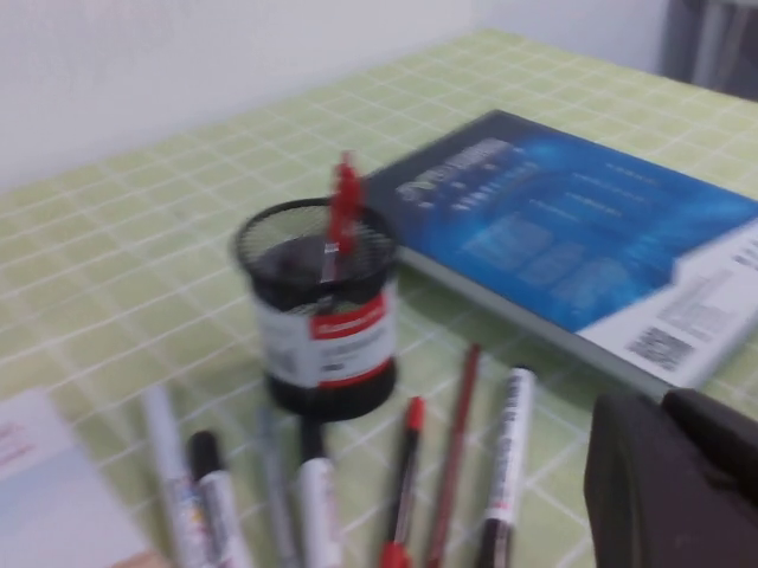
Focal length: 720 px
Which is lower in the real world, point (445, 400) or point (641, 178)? point (445, 400)
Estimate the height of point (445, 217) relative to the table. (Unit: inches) around 1.3 in
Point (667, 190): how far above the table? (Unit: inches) around 1.4 in
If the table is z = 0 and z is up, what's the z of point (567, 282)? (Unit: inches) around 1.3 in
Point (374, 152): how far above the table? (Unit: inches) around 0.0 in
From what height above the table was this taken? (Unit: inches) around 12.3 in
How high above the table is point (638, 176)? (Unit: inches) around 1.4 in
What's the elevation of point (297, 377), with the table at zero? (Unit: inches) around 1.3 in
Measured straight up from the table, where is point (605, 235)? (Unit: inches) around 1.4 in
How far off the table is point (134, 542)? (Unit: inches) around 0.9 in
